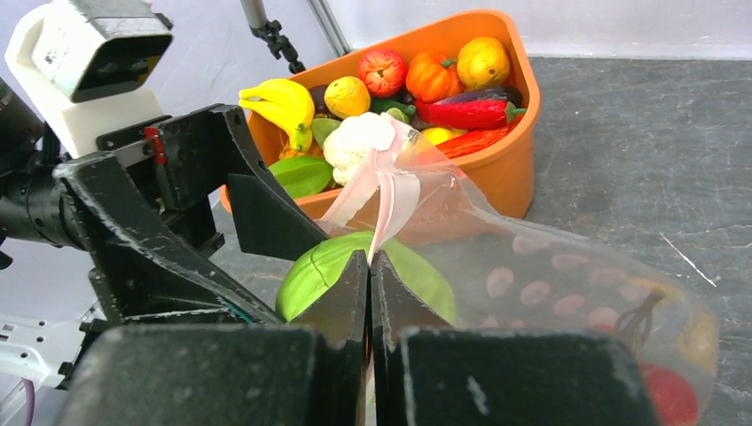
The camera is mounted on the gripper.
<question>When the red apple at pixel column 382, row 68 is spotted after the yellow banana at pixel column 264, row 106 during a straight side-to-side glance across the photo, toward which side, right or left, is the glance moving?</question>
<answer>right</answer>
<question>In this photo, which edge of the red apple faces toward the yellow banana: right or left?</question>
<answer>left</answer>
